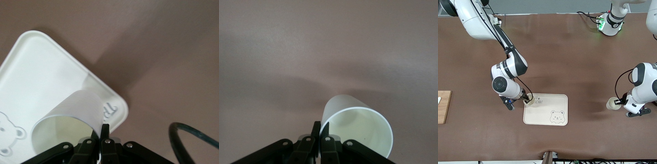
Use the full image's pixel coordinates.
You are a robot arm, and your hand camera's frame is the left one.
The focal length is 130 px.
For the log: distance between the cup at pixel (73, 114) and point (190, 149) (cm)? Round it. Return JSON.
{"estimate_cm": 28}
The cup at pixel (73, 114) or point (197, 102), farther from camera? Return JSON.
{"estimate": "point (197, 102)"}
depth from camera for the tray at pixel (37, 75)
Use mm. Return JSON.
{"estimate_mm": 230}
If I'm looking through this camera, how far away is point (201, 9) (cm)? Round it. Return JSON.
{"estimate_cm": 20}
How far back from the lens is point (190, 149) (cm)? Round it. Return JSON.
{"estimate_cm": 28}
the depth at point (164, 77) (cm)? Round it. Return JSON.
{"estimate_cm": 23}
